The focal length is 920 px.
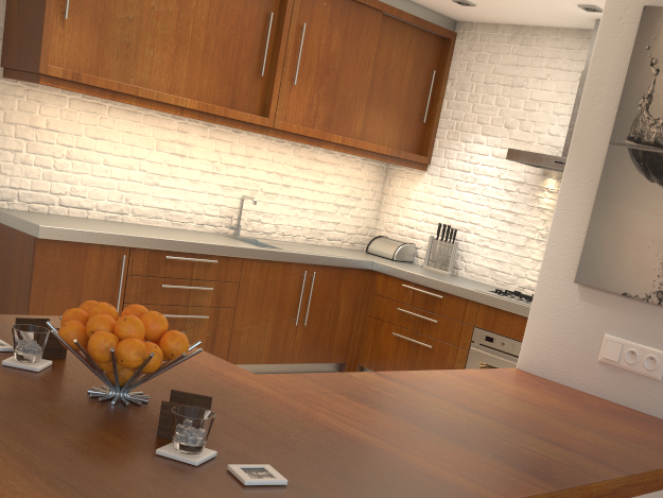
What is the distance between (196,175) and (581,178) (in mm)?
3680

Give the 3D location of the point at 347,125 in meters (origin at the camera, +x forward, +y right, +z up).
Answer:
(7.04, 0.12, 0.88)

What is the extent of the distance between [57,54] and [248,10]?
138cm

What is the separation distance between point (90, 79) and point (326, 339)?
8.37 feet

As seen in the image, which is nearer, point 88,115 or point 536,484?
point 536,484

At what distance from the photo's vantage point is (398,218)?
25.9 ft

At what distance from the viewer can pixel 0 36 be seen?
567 cm

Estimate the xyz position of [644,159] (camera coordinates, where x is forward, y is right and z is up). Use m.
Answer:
(3.38, 1.13, 0.32)

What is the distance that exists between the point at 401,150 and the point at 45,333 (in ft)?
17.8

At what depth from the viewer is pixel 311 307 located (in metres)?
6.89

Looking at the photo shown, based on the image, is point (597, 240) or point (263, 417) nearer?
point (263, 417)

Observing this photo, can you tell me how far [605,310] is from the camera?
11.3 ft

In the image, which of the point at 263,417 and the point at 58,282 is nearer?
the point at 263,417

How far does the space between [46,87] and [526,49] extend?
11.2 feet

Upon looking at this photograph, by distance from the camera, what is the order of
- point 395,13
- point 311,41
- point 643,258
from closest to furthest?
point 643,258
point 311,41
point 395,13

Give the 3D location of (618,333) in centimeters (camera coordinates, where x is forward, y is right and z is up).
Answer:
(341, 107, -31)

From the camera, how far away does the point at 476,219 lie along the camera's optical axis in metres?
7.32

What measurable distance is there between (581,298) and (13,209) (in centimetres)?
371

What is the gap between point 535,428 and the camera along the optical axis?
274cm

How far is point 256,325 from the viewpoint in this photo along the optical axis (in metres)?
6.55

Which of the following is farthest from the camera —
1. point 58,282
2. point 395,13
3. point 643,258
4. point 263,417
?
point 395,13

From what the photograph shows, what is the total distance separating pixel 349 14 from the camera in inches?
270

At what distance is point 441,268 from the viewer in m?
7.40
